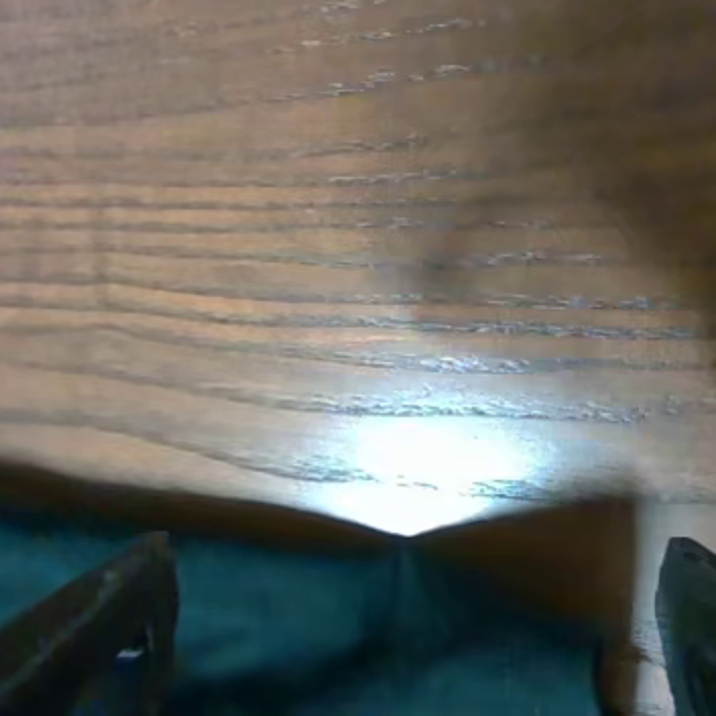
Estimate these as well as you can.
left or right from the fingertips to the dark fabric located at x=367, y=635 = Left.
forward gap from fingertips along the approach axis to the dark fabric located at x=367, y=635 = 3.8 cm.
